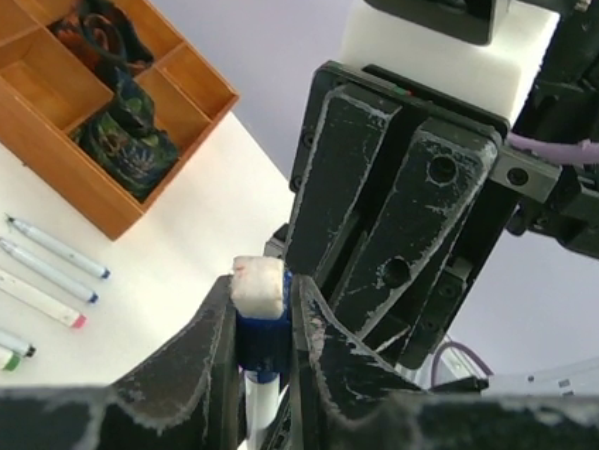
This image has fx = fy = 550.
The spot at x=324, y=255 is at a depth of 171 mm.
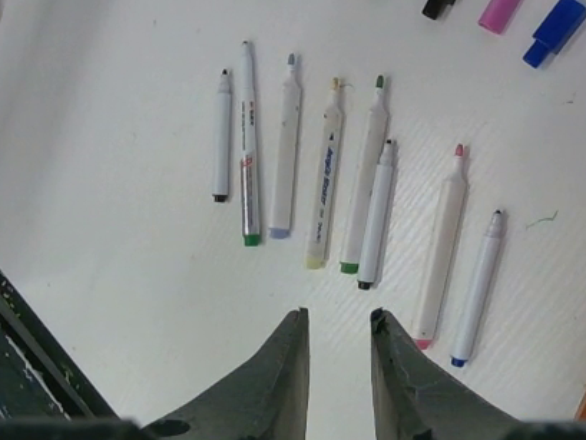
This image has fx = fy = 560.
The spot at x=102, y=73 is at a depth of 447 mm.
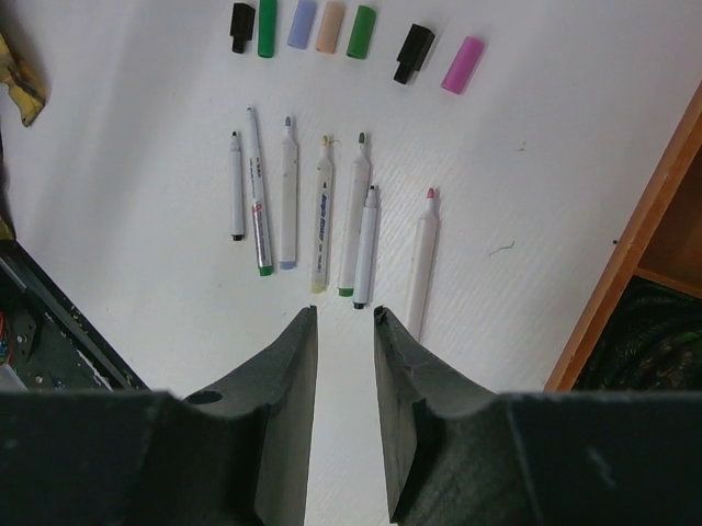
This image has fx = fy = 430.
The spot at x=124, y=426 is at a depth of 33 mm.
